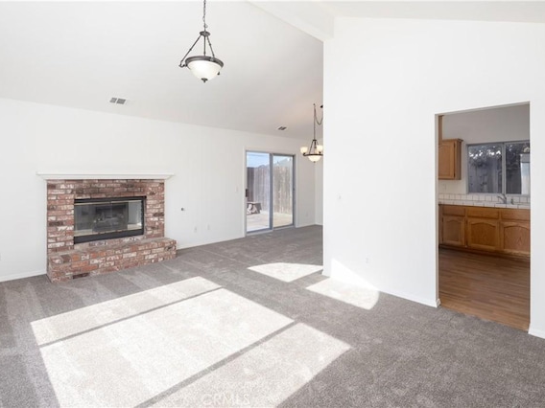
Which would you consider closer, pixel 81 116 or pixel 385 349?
pixel 385 349

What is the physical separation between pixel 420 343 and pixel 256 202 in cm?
572

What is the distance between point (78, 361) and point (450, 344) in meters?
3.00

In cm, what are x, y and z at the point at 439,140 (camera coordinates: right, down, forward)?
(315, -121, 606)

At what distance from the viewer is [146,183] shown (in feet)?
18.6

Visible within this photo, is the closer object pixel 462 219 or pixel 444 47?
pixel 444 47

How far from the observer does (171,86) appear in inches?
193

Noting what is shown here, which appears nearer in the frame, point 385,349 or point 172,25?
point 385,349

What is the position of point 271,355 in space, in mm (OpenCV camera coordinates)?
(-13, 1201, 2506)

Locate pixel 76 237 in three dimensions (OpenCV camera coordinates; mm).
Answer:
(-3108, 523, 4953)

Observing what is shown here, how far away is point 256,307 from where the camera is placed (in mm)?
3413

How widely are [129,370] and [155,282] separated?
201 centimetres

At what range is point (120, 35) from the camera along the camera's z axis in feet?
12.0

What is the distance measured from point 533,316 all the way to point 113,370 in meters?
3.55

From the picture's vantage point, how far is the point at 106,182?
17.0ft

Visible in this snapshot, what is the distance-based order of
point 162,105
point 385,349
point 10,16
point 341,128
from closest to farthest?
1. point 385,349
2. point 10,16
3. point 341,128
4. point 162,105

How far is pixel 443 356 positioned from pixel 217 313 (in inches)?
80.9

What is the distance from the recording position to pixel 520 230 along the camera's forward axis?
5254mm

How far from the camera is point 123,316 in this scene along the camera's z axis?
125 inches

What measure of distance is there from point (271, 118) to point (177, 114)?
2.06 metres

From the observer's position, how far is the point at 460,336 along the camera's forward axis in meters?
2.83

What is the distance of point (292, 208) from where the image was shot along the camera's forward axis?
8.97 metres

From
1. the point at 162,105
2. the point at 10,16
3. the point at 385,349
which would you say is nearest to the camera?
the point at 385,349
